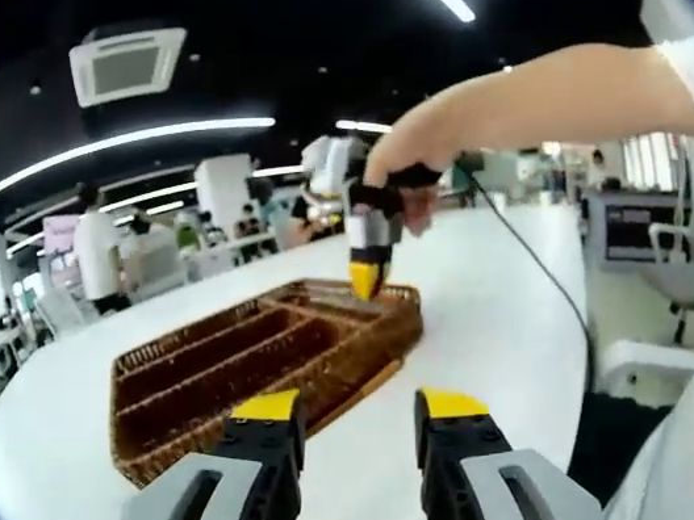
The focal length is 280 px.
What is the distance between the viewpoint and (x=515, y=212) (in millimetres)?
1207

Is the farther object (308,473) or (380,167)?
(380,167)

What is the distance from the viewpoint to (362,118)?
160.33 inches

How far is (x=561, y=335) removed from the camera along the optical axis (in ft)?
0.741

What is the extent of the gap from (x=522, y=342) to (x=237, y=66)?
300.6 cm

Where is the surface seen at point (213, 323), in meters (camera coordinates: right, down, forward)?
(-0.198, 0.092, 0.370)

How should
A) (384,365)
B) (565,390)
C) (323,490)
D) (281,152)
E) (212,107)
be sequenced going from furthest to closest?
(281,152) > (212,107) > (384,365) > (565,390) > (323,490)

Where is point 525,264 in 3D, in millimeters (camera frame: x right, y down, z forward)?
(349, 5, 466)

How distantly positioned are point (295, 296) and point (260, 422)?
1.291 feet

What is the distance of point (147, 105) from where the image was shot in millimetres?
1941

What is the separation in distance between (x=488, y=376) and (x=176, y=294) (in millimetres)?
965

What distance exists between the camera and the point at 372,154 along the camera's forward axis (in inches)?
10.37

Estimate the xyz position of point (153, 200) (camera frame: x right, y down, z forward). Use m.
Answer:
(-3.204, -1.038, 3.719)

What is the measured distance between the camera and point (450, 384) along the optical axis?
0.215 meters

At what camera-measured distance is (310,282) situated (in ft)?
1.539

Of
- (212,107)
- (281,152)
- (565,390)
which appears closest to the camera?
(565,390)

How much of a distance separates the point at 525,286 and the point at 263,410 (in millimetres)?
419

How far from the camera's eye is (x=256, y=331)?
339 mm

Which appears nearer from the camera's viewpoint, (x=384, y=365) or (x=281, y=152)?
(x=384, y=365)

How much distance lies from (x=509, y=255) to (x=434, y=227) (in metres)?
0.585

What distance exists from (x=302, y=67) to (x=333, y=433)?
326.5 centimetres

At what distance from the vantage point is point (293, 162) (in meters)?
4.486

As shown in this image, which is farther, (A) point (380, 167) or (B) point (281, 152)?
(B) point (281, 152)
